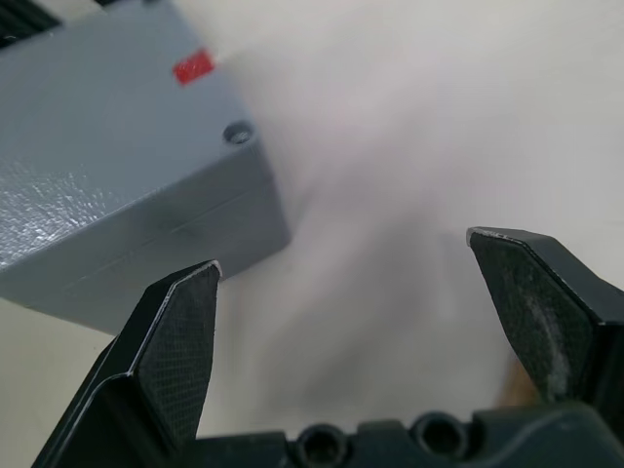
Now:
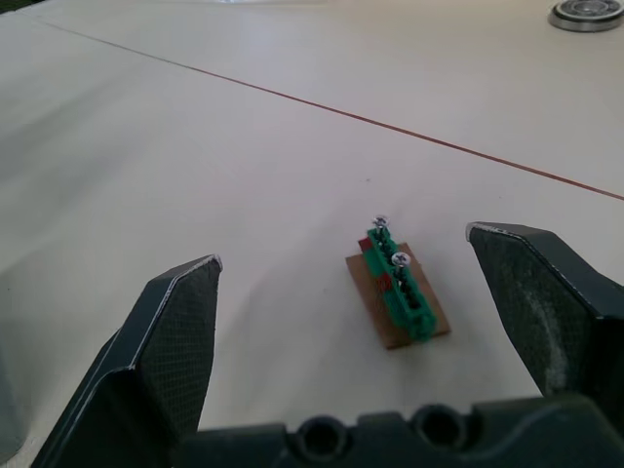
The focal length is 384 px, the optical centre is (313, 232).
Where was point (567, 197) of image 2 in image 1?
out of view
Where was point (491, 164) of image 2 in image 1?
out of view
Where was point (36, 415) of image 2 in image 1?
[311, 239]
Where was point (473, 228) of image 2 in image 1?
on the gripper
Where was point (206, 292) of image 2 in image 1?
on the gripper
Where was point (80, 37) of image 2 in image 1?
out of view
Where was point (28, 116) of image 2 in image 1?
out of view
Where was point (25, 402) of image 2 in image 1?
[298, 224]
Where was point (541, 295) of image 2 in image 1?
on the gripper
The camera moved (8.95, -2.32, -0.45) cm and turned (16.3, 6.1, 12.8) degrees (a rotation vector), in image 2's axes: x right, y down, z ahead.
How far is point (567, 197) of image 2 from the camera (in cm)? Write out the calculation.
In image 1: out of view, so can't triangulate
Depth ≈ 16.6 cm
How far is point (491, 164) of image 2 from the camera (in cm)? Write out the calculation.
In image 1: out of view, so can't triangulate
Depth ≈ 18.6 cm
